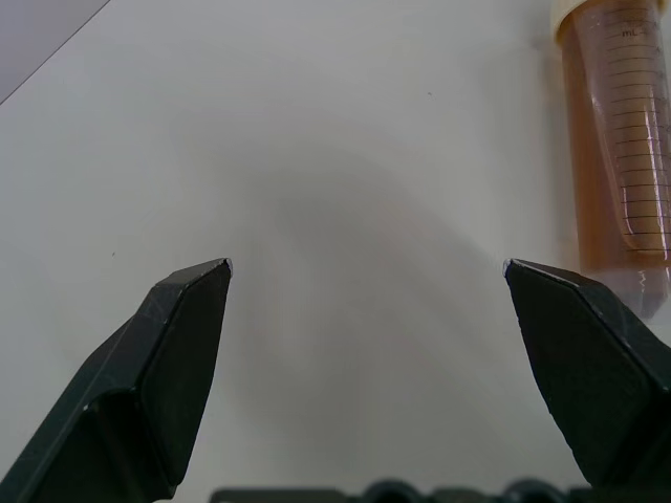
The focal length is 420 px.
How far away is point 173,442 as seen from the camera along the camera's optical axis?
0.066 meters

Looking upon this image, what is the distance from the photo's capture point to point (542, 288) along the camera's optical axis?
0.277ft

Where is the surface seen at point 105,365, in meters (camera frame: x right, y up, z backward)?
(-0.034, -0.017, -0.061)

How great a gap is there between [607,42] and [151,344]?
163mm

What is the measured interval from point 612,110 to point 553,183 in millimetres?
29

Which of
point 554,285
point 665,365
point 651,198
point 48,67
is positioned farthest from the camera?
point 48,67

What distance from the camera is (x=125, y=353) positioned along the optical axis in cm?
6.2

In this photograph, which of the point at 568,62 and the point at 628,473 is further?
the point at 568,62

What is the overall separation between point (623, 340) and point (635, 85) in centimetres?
10.2

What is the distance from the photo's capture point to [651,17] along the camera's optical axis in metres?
0.131

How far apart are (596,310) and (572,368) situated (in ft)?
0.040

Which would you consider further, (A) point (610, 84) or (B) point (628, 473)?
(A) point (610, 84)

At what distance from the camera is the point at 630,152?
0.122 metres

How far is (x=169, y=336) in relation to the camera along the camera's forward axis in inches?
2.56

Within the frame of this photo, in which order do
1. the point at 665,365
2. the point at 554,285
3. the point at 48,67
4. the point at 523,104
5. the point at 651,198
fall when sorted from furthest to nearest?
1. the point at 48,67
2. the point at 523,104
3. the point at 651,198
4. the point at 554,285
5. the point at 665,365

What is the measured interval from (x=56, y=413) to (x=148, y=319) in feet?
0.058

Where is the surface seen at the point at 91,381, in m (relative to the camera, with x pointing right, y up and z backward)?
(-0.035, -0.019, -0.059)

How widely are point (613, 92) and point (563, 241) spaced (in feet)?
0.163

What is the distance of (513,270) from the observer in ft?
0.318

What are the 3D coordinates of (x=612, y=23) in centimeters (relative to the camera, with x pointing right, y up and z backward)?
(9.1, 7.6, -13.4)

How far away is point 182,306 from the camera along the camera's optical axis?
70 mm

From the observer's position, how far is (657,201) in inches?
4.63

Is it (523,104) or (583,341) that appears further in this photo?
(523,104)
